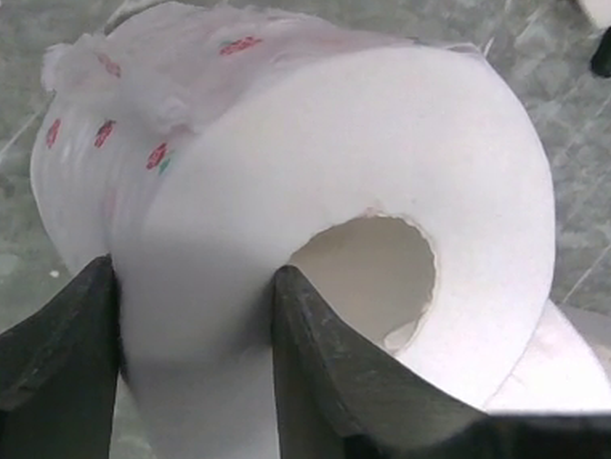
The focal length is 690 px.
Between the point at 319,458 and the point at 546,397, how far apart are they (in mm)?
206

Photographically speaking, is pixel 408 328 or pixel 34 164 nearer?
pixel 408 328

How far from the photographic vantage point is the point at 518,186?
162 mm

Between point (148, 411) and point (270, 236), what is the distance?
0.141 feet

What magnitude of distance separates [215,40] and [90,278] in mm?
64

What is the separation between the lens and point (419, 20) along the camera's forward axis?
0.299 meters

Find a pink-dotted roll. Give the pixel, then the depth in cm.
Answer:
(355, 159), 13.9 cm

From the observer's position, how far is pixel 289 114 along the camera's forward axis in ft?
0.425

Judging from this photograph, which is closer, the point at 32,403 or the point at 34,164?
the point at 32,403

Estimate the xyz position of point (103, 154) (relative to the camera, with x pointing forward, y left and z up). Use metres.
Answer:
(0.158, 0.047, 0.017)

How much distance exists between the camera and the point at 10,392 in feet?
0.248

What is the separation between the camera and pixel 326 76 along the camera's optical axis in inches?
5.14

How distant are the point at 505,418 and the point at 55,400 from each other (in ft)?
0.205

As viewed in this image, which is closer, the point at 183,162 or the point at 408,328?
the point at 183,162

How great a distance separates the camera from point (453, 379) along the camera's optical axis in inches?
6.90

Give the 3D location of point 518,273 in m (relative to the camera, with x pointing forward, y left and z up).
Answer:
(0.172, -0.050, -0.010)

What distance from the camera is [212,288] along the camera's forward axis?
5.30 inches

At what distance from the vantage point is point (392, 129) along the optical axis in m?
0.141
